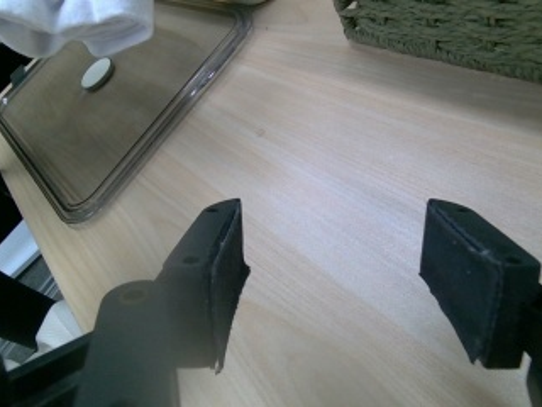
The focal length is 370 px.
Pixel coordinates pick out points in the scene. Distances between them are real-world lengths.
point (73, 255) to point (63, 287) straight line:
2 cm
greater camera distance (the small round disc at (97, 73), point (315, 173)):
The small round disc at (97, 73)
the tray at (112, 119) compared to point (209, 94), nearer:
Point (209, 94)
farther from viewpoint point (73, 255) vs point (182, 314):
Point (73, 255)
depth of point (539, 387):
6 cm
point (63, 287) depth (from camera):
24 cm
Distance (point (539, 387), the small round disc at (97, 73)):
39 cm
camera depth of point (539, 377):
6 cm
